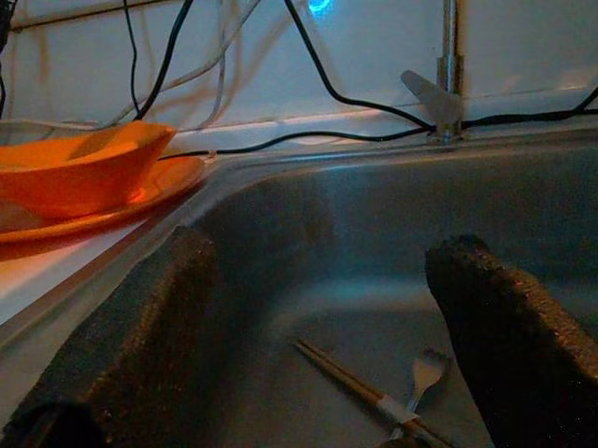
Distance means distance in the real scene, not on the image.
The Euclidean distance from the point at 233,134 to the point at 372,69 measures two hundred four millimetres.
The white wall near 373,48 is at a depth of four hundred fifty millimetres.
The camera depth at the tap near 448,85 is four hundred nine millimetres.
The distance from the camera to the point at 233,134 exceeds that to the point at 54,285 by two hundred eighty-eight millimetres.
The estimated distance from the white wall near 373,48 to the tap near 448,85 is one hundred four millimetres.
